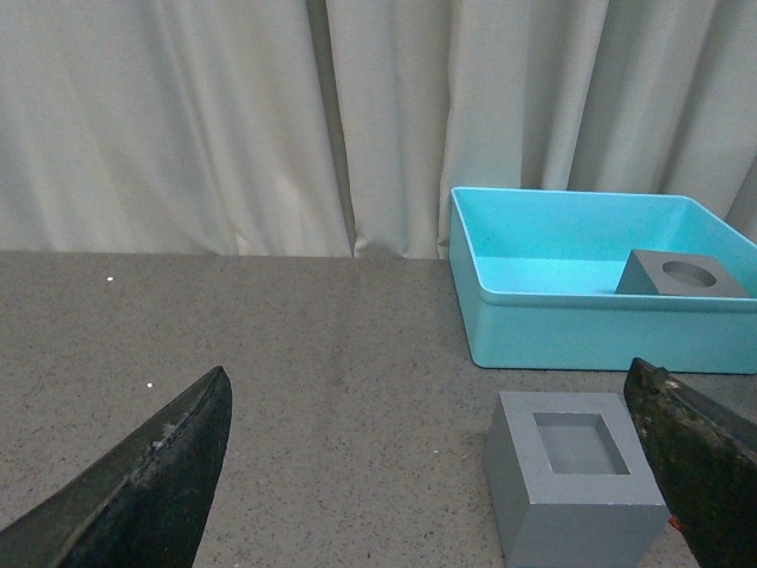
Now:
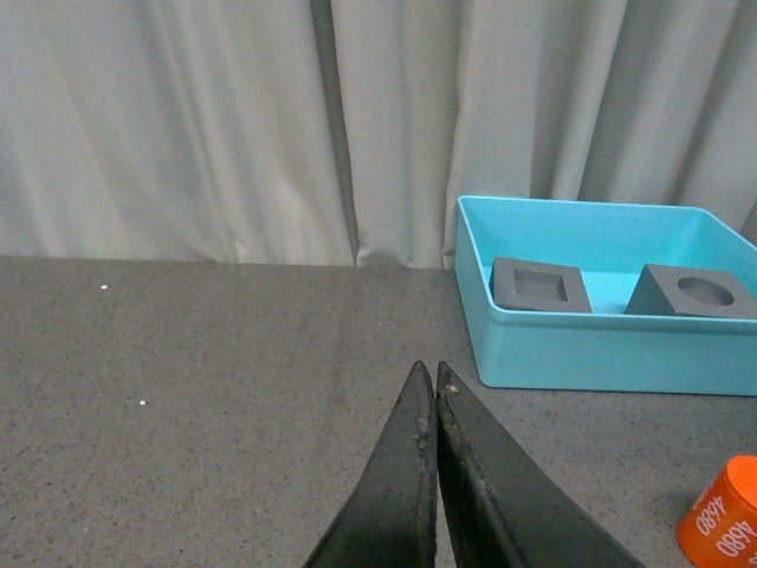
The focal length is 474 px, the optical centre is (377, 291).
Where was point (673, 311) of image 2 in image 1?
[658, 292]
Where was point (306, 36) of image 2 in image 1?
[303, 33]
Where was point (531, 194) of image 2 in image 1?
[522, 185]
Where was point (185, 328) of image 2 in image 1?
[189, 316]
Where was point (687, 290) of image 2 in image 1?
[672, 273]
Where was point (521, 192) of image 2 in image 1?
[511, 183]
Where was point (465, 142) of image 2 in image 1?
[457, 135]
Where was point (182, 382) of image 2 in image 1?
[187, 366]
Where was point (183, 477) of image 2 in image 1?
hidden
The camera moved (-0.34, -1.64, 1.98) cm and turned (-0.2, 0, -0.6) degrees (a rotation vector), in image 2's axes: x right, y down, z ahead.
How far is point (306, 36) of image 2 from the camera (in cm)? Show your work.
In image 1: (303, 33)
Lens distortion: small
With the camera's turn undone = (303, 33) rotated by (0.2, 0, 0.6) degrees = (306, 30)
Disparity in y = 30 - 36 = -6 px, too small to triangulate
Estimated depth: about 47.9 cm
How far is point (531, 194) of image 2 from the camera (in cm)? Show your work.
In image 1: (522, 185)
Lens distortion: small
With the camera's turn undone = (522, 185) rotated by (0.2, 0, 0.6) degrees = (523, 185)
Disparity in y = 185 - 194 = -9 px, too small to triangulate
Estimated depth: about 61.0 cm
